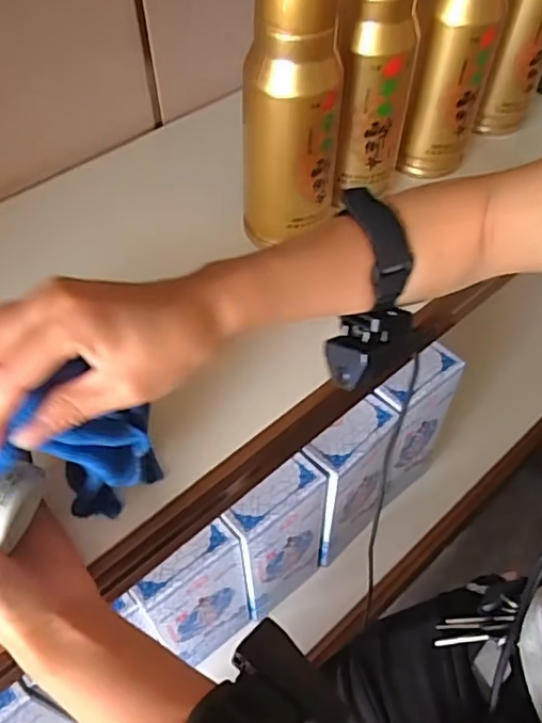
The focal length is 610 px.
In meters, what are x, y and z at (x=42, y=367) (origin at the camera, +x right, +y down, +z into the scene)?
(-0.103, 0.004, 0.277)

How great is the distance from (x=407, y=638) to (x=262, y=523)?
0.21 metres

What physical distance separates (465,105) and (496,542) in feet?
2.63

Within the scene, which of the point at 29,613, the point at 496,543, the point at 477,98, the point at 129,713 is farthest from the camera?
the point at 496,543

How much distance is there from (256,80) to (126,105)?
9.15 inches

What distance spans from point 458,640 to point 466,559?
2.267ft

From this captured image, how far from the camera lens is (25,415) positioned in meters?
0.29

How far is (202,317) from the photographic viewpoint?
313 mm

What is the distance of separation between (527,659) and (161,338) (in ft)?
1.07

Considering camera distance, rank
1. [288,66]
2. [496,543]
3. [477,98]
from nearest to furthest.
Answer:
[288,66], [477,98], [496,543]

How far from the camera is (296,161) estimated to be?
47.8 centimetres

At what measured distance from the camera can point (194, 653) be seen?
0.76m

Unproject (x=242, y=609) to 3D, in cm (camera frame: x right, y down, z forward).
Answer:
(-3.8, 33.1, 77.1)

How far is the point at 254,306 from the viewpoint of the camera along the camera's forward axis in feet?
1.09

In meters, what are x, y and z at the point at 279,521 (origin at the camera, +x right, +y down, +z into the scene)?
(0.008, 0.181, 0.659)

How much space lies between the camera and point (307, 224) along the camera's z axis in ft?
1.72

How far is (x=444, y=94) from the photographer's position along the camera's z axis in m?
0.56

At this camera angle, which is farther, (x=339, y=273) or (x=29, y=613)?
(x=339, y=273)

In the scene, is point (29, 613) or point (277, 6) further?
point (277, 6)

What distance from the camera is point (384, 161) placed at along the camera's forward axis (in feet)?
1.81

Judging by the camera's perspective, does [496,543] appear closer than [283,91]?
No

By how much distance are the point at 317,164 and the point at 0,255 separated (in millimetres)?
330

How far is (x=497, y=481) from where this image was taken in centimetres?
106.5
